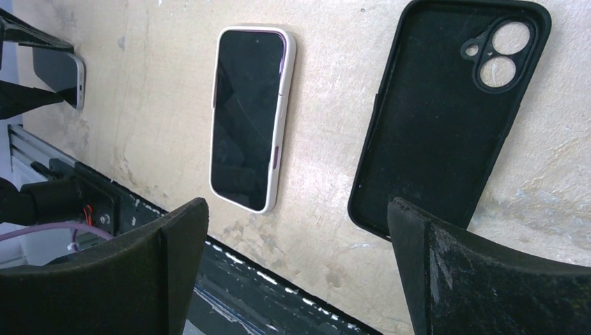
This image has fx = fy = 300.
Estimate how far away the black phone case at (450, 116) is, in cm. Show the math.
Physical size ≈ 7.6 cm
Endpoints: (379, 88), (504, 138)
Apparent size = √((504 - 379)² + (138 - 88)²) = 135 px
Depth = focal length × physical size / apparent size = 300 × 7.6 / 135 = 16.9 cm
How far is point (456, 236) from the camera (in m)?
0.09
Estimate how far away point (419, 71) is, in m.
0.19
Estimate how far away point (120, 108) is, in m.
0.38
